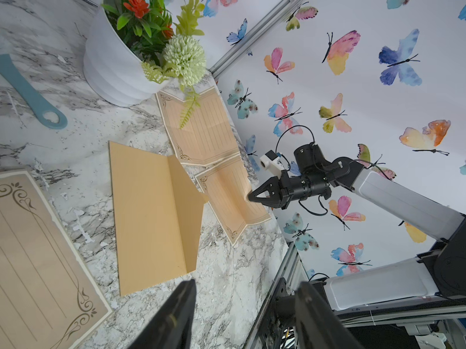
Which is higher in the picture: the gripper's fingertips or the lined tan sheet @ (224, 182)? The lined tan sheet @ (224, 182)
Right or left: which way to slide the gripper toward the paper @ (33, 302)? Left
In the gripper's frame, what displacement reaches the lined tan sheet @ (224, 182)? 5.0 cm left; 15.6 cm down; 39.5 cm forward
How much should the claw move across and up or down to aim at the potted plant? 16.3 cm left; 11.3 cm up
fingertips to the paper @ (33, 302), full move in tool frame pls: 20.9 cm left; 10.3 cm down; 5.9 cm forward
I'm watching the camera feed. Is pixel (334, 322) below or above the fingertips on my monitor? Below
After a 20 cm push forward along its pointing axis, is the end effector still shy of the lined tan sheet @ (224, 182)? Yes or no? Yes
